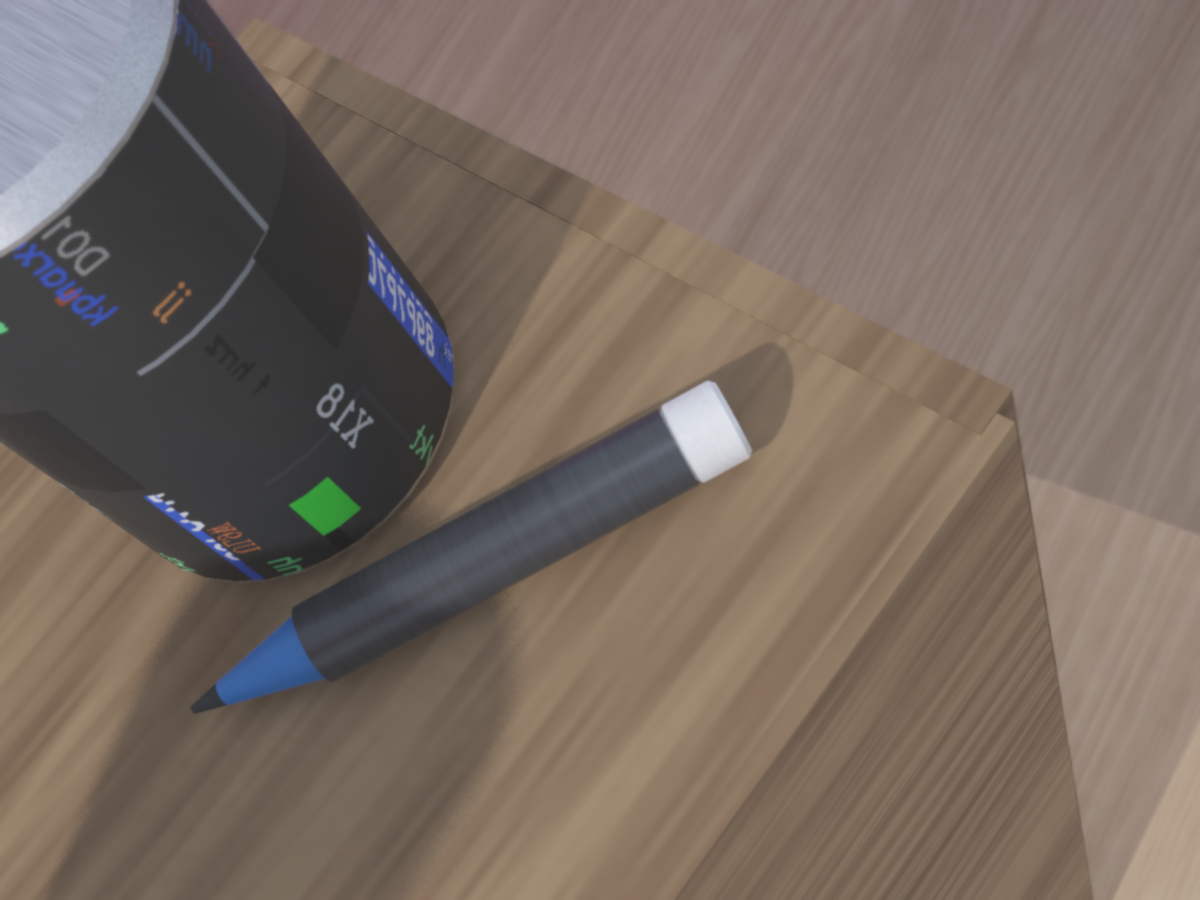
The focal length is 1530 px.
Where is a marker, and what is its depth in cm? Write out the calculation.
Pixel: (493, 547)
Endpoints: (192, 711), (733, 416)
Size in the image = sqrt((733 - 192)^2 + (711 - 416)^2) = 616 px
Actual size ≈ 11.1 cm
Distance from the camera = focal length * actual size / size in the image = 1530 * 11.1 / 616 = 27.6 cm
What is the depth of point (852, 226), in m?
1.83
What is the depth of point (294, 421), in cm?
25.5
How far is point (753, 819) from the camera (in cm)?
25.4
